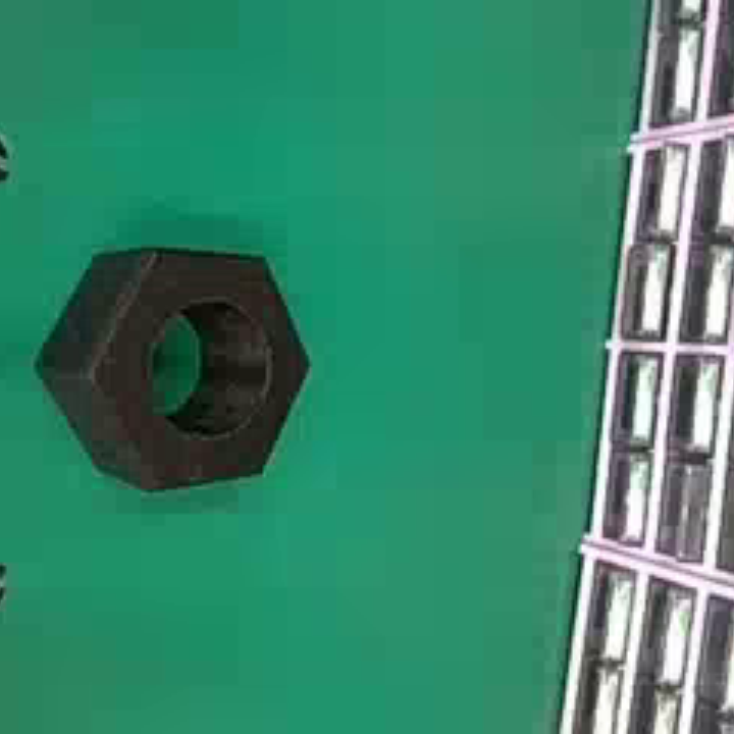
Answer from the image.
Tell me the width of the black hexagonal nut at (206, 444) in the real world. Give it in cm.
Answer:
Approx. 9.7 centimetres.
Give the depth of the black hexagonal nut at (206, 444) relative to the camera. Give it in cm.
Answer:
Approx. 24.4 centimetres.
